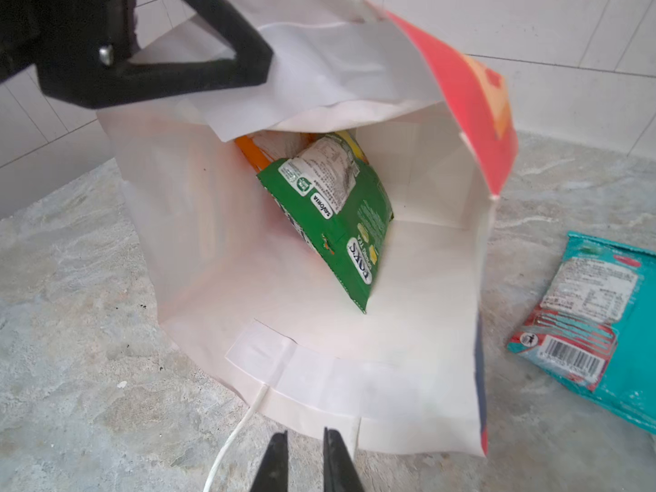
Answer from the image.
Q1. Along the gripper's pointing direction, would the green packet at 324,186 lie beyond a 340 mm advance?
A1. Nope.

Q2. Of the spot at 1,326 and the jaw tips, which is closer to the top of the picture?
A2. The spot at 1,326 is nearer the top of the picture than the jaw tips.

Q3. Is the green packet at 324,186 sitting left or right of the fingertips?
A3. The answer is right.

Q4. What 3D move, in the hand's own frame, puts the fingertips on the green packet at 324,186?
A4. The gripper should go 13 mm to the right, 32 mm up and 192 mm forward.

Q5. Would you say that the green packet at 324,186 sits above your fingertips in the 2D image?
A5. Yep.

